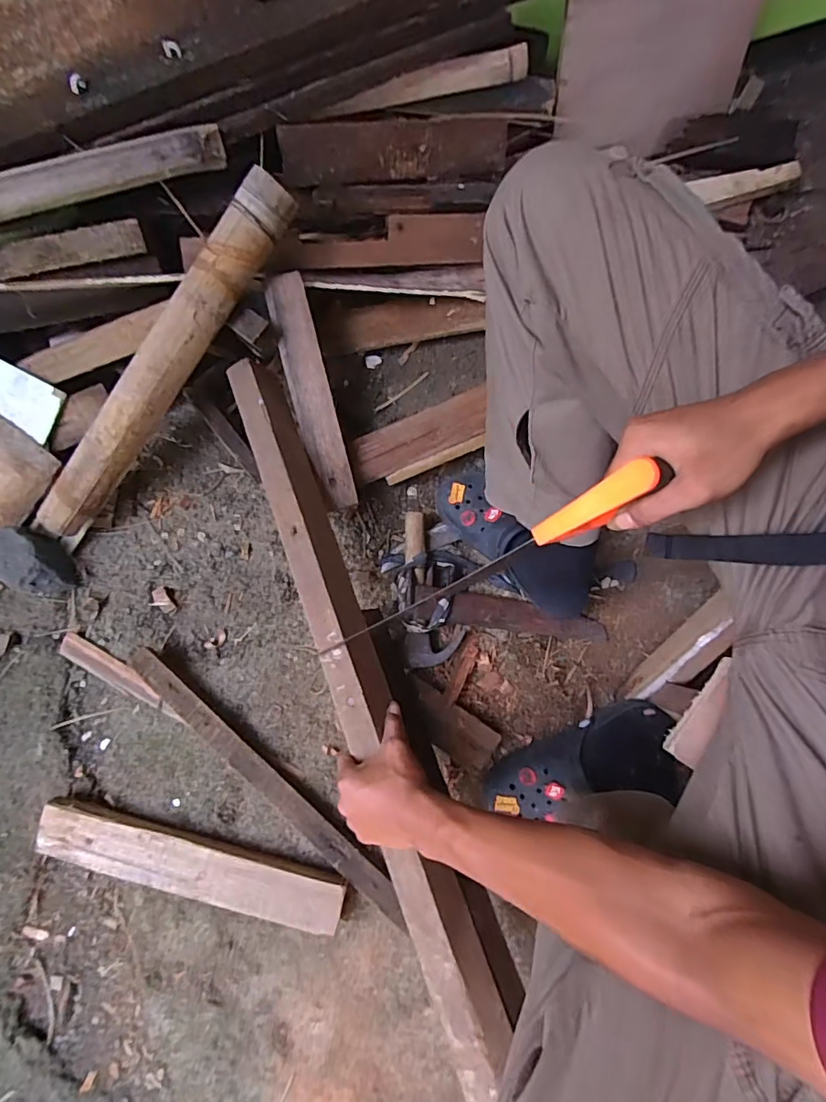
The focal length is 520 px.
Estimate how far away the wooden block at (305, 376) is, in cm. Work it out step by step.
Edge pixels: (280, 274), (340, 510)
Physical size ≈ 32.3 cm
Size in the image = √((340 - 280)² + (510 - 274)²) = 244 px
Depth = focal length × physical size / size in the image = 520 × 32.3 / 244 = 68.8 cm
